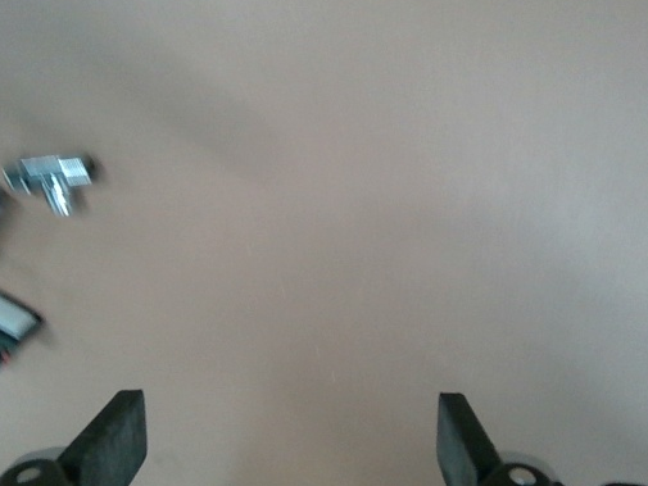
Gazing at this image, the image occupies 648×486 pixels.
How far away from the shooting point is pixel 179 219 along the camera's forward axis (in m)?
0.372

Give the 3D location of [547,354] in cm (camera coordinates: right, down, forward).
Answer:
(17.8, 8.9, 39.8)

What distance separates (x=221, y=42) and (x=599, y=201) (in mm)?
289

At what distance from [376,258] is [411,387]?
118 millimetres

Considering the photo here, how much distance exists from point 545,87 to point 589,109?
0.034m

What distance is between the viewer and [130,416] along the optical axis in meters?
0.140

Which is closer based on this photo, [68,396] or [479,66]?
[479,66]

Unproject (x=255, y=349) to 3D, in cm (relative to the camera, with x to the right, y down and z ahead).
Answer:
(-5.5, 8.6, 40.6)

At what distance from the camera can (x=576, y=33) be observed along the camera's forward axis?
32.1 centimetres

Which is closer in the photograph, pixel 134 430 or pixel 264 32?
pixel 134 430

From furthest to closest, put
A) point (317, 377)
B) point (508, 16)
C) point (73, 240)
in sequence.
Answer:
point (317, 377) > point (73, 240) > point (508, 16)

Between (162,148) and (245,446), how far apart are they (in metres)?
0.265

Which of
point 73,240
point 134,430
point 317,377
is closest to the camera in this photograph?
point 134,430

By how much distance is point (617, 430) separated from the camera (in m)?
0.418

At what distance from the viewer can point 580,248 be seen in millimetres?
368

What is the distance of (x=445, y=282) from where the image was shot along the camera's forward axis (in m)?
0.381

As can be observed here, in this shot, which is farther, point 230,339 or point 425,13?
point 230,339

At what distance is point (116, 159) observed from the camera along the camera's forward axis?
35.8 cm

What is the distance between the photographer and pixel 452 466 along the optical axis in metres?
0.136

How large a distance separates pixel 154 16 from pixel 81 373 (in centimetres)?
29.3

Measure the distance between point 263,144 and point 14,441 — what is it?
355mm

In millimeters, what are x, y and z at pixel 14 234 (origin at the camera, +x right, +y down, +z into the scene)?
(-239, -7, 380)

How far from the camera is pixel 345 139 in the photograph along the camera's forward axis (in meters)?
0.348
